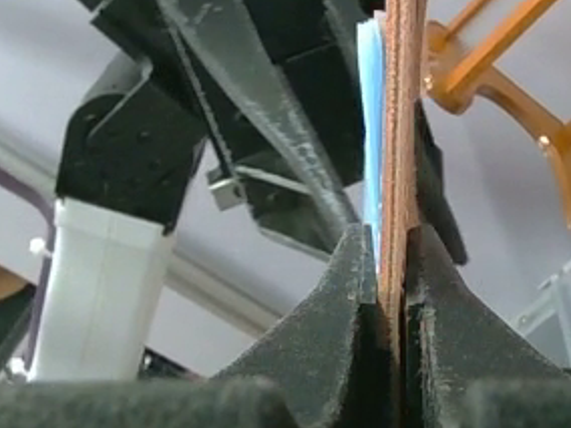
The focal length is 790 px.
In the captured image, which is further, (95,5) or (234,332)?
(234,332)

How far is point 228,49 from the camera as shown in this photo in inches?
8.97

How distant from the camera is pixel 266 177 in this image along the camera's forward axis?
256 millimetres

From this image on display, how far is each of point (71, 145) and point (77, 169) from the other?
0.038 feet

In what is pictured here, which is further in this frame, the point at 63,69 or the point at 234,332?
the point at 234,332

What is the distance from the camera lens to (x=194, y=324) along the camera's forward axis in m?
0.83

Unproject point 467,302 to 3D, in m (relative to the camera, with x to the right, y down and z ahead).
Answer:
(0.024, 0.012, 0.102)

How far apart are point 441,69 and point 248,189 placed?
0.30 metres

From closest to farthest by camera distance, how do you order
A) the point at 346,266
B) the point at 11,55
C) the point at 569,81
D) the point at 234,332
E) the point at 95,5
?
the point at 346,266, the point at 95,5, the point at 569,81, the point at 11,55, the point at 234,332

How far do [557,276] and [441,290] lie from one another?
2.354 ft

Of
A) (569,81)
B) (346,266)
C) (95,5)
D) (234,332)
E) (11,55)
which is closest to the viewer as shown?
(346,266)

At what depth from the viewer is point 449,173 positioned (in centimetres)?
73.0

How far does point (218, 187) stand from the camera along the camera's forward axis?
280 mm

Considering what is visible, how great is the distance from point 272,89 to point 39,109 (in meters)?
0.55

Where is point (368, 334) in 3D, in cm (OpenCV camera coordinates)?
(1.0, 1.4, 9.6)

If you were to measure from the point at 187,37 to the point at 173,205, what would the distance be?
15.1 cm

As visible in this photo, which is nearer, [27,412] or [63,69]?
[27,412]

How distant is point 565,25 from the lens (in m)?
0.61

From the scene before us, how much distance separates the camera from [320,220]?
251mm

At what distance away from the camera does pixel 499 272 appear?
2.596 feet

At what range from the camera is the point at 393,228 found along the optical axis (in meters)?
0.11

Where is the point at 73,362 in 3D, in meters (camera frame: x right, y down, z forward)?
(-0.110, 0.077, 0.441)
